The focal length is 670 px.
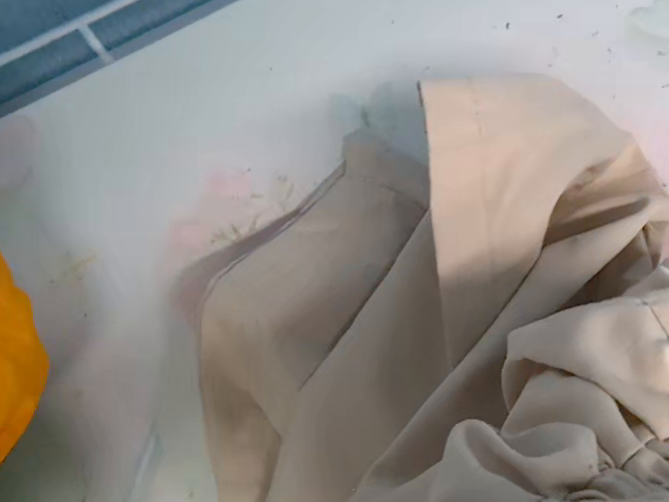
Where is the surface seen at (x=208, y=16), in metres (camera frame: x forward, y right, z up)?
(0.512, -0.074, 0.136)

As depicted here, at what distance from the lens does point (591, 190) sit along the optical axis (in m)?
0.309

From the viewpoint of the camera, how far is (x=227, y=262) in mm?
431

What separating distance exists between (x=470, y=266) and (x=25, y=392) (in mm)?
201

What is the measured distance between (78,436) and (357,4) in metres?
0.304

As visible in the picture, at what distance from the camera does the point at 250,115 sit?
0.473 m

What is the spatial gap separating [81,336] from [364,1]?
26.4cm

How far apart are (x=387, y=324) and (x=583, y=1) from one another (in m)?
0.253

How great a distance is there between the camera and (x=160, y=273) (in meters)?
0.439

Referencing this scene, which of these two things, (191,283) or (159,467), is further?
(191,283)

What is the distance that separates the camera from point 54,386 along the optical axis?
0.423m

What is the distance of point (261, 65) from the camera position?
0.486 m

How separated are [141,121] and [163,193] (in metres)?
0.052

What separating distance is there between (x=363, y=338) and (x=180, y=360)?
116mm

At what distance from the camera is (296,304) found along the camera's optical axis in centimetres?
39.3

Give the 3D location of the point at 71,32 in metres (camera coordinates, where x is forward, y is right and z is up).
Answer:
(0.502, -0.152, 0.117)

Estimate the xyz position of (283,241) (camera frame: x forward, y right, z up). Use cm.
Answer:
(41.7, -2.6, 0.1)

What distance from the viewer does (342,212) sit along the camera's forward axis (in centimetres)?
42.0

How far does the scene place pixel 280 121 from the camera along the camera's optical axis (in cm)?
46.6
